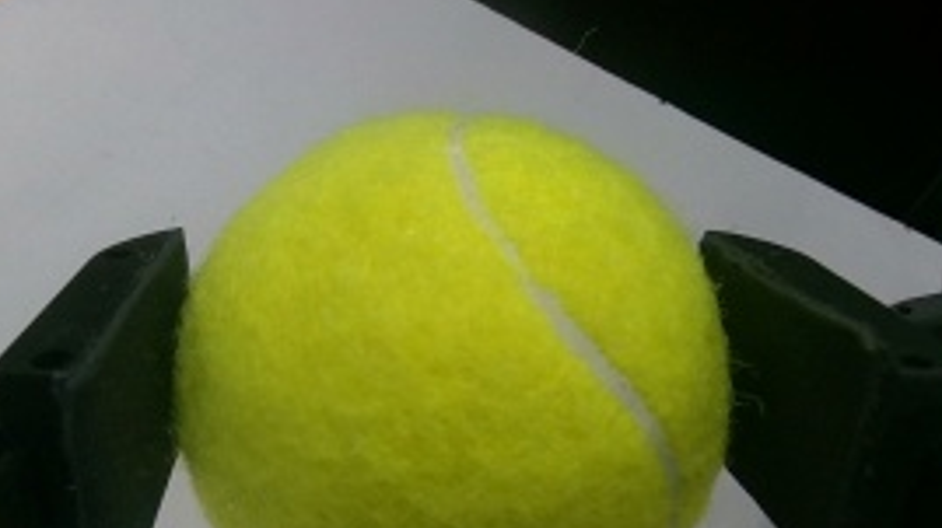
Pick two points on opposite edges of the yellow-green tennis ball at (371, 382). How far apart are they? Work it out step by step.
Actual span: about 6.7 cm
Opposite edges: (178, 372), (727, 403)
Apparent span = sqrt((727 - 178)^2 + (403 - 372)^2) = 550 px
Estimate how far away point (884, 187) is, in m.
0.800
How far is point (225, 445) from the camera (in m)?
0.089
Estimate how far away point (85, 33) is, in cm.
30.6
